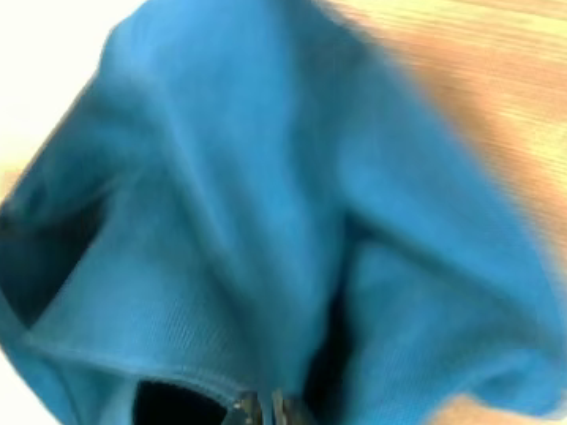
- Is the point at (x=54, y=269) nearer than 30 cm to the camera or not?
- Yep.
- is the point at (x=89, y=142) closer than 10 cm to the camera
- Nope.
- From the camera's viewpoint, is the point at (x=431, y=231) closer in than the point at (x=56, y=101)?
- Yep.
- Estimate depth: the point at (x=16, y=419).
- 32.1 cm.
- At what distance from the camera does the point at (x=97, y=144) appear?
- 21.0 cm.
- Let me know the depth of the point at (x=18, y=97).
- 30.9 cm.
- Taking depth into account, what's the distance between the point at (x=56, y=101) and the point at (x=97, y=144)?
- 11.4 cm.
